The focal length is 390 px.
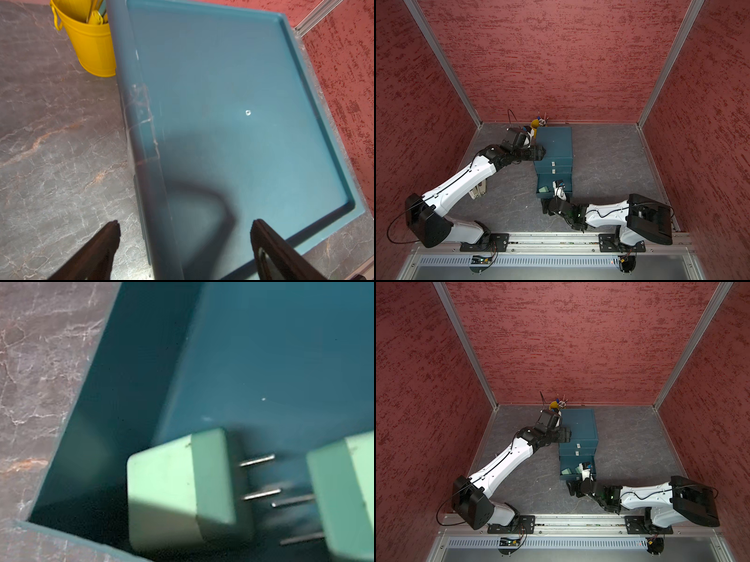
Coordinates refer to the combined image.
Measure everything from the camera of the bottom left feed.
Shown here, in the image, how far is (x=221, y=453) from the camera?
145 mm

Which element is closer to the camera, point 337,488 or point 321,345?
point 337,488

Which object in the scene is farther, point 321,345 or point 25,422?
point 25,422

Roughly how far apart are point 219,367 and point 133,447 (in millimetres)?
57

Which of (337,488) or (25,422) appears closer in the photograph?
(337,488)

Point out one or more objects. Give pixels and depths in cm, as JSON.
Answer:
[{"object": "extended bottom drawer", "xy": [119, 388], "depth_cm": 16.3}]

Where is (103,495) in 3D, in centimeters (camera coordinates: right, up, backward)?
(-3.6, -2.9, -16.1)

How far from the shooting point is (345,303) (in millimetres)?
181

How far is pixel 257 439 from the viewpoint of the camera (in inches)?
6.73

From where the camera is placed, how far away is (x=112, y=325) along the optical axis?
15.5 centimetres

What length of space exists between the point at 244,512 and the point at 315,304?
98mm

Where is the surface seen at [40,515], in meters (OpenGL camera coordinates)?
(-0.053, -0.031, -0.133)

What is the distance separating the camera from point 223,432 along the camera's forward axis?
14.9cm

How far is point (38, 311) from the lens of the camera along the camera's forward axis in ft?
0.955

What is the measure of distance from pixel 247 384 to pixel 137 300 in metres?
0.060

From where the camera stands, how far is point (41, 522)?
13.4cm

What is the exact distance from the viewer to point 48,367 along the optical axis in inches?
10.23

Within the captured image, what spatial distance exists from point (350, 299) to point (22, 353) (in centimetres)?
21.3
